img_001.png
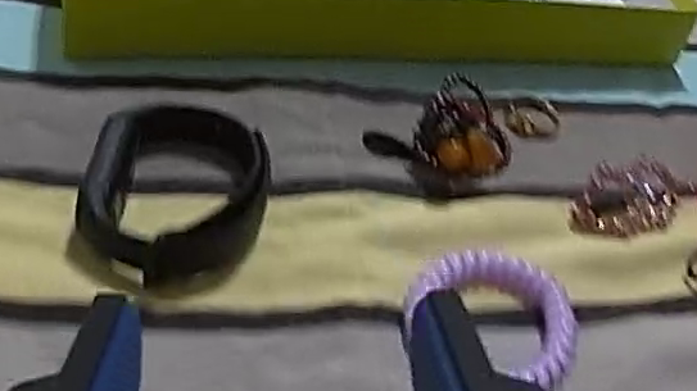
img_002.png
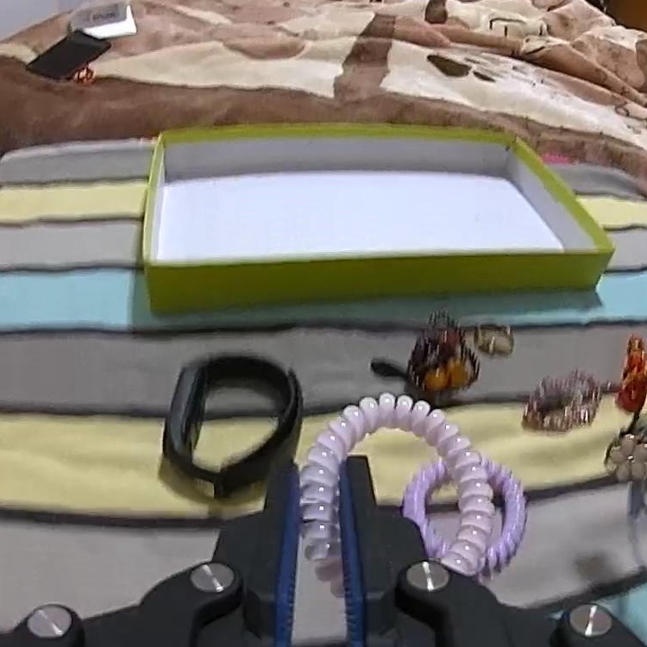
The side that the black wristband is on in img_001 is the left.
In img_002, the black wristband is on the left.
